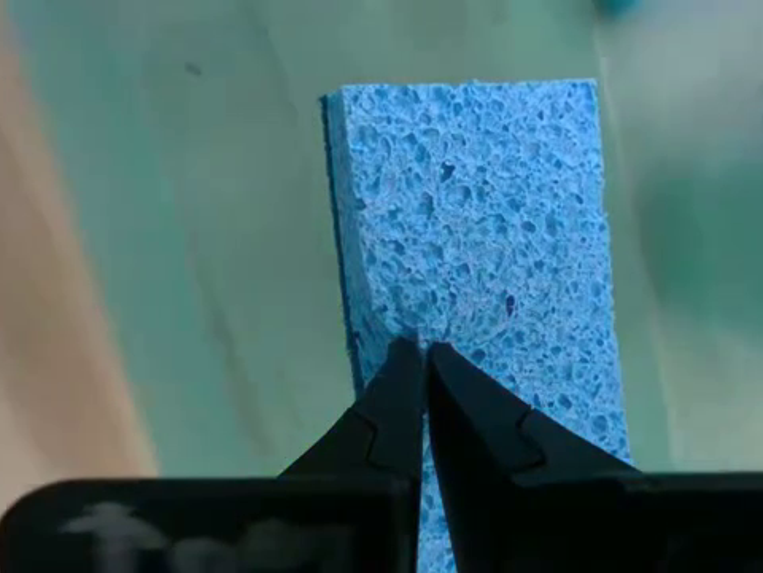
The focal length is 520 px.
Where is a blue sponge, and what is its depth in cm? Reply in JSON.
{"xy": [491, 239], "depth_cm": 11.4}
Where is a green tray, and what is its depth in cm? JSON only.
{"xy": [182, 239], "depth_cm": 17.5}
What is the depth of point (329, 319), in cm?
18.6
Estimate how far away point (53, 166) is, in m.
0.166
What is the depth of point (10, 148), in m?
0.163
